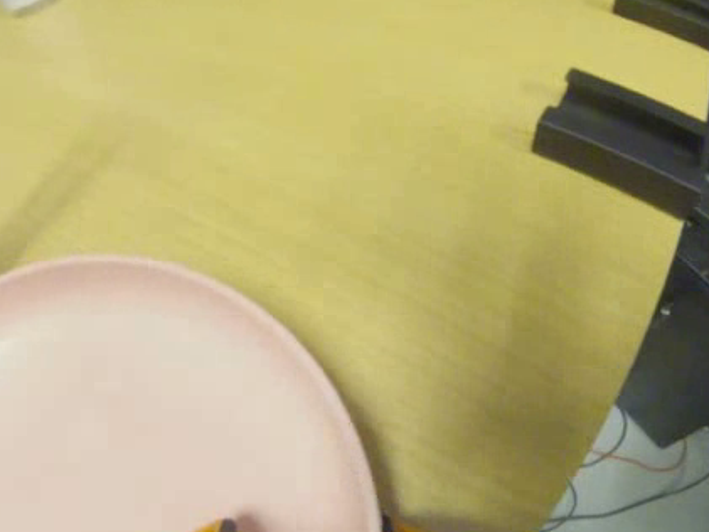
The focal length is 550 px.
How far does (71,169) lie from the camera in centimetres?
25.9

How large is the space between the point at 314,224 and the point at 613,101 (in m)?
0.144

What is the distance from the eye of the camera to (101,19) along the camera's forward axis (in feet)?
1.241

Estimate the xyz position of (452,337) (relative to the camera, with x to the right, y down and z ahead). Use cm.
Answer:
(3.4, 2.7, 18.5)

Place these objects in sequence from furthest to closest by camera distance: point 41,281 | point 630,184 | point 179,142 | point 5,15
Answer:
point 5,15
point 179,142
point 630,184
point 41,281

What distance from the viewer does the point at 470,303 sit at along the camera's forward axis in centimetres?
19.2

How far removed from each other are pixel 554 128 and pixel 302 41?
0.565 ft

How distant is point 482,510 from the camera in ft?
0.487

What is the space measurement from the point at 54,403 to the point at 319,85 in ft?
0.709

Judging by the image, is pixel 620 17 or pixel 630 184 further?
pixel 620 17

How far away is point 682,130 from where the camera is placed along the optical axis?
0.653ft

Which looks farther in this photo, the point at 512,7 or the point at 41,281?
the point at 512,7

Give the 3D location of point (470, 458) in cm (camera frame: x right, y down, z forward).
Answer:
(3.7, 6.8, 15.9)

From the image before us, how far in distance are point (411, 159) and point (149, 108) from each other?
153 millimetres

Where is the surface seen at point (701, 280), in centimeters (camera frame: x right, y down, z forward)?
(36.3, 0.6, 49.6)

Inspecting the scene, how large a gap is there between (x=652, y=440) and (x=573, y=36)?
76.2cm

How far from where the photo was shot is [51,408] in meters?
0.171

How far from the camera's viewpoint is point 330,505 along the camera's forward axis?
0.453 ft

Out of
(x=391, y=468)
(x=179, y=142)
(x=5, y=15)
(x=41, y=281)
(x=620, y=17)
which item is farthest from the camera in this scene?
(x=5, y=15)

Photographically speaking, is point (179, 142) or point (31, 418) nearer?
point (31, 418)

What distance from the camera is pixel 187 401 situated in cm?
16.9

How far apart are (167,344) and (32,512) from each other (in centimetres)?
8.6

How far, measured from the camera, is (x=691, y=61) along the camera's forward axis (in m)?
0.285
